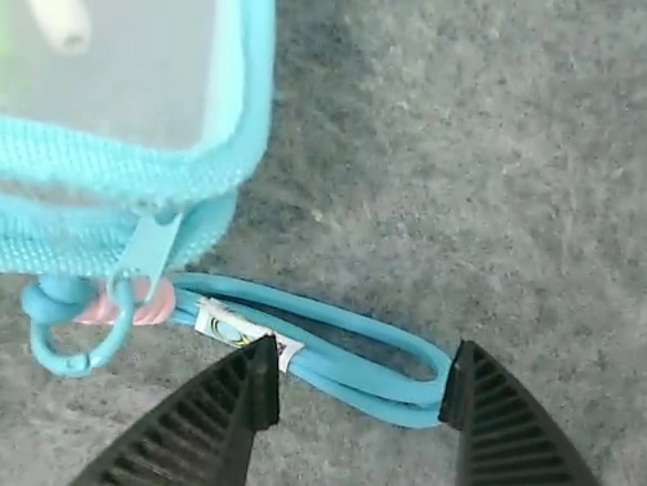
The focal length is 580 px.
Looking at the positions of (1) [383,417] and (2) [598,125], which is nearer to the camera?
(1) [383,417]

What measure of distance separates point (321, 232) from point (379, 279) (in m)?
0.023

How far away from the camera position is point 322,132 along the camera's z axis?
184 millimetres

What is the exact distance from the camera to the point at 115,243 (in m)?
0.130

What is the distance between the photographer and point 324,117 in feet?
0.607

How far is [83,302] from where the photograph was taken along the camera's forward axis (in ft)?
0.440

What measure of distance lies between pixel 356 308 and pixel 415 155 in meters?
0.052

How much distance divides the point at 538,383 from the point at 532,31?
114 mm

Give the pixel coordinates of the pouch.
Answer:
(101, 70)

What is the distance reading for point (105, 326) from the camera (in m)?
0.172

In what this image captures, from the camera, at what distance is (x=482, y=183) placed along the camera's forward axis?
18.4 centimetres

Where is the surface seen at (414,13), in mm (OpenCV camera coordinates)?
(30, -75, 192)

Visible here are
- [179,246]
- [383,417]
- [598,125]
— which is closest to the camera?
[179,246]

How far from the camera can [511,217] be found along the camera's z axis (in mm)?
183

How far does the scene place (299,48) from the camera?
0.618ft

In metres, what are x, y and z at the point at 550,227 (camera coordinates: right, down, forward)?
(0.072, -0.005, 0.183)

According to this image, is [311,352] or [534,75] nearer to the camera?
[311,352]

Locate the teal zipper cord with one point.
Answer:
(337, 348)

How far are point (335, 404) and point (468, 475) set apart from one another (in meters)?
0.084
